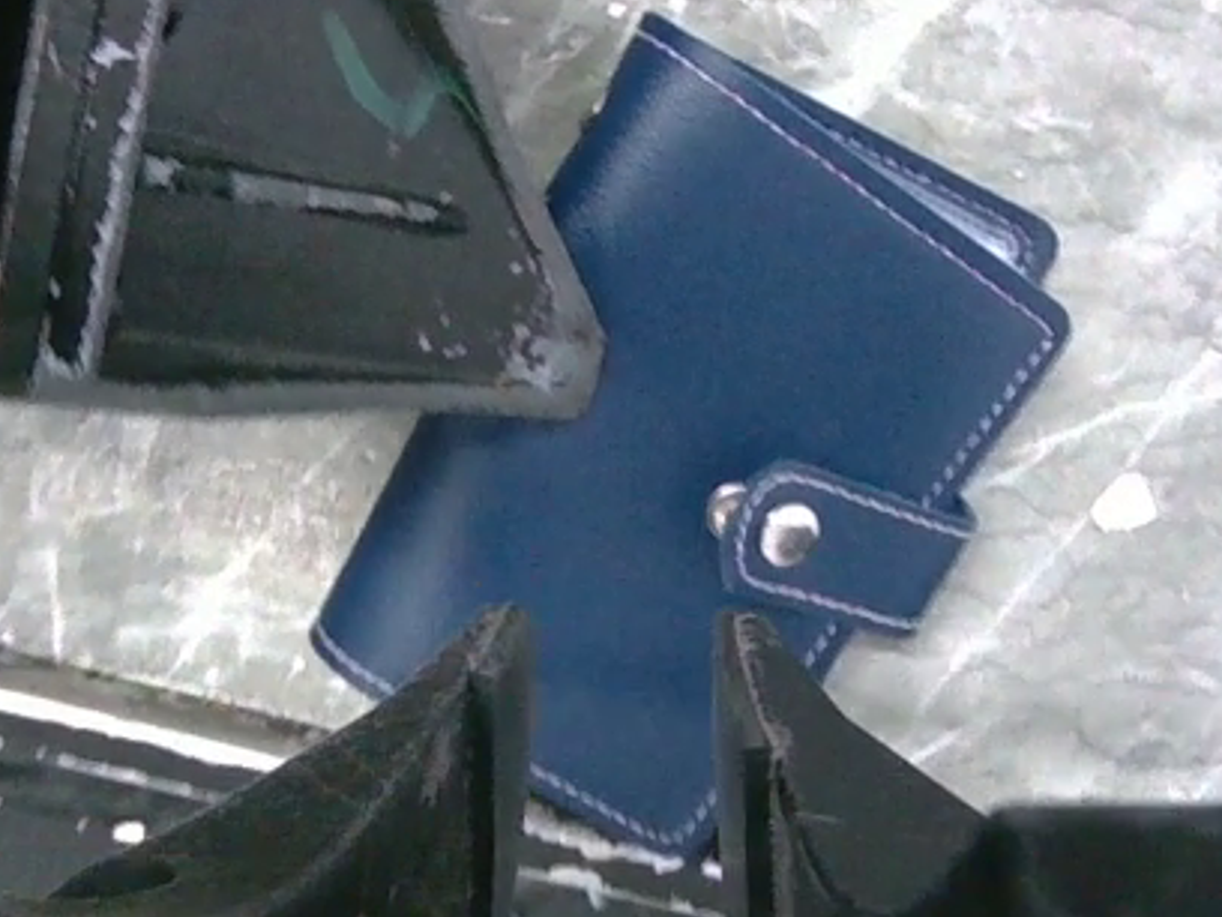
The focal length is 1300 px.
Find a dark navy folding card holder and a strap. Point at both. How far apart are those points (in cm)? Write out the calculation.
Dark navy folding card holder: pixel (813, 274), depth ≈ 18.6 cm
Strap: pixel (840, 549), depth ≈ 19.4 cm
Gap in the image plane ≈ 4.0 cm
Depth gap = 19.4 - 18.6 = 0.8 cm
Straight-line distance = √(gap in the image plane² + depth gap²) = √(4.0² + 0.8²) = 4.1 cm
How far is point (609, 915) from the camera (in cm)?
22.9
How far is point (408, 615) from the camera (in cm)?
19.7
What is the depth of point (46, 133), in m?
0.111
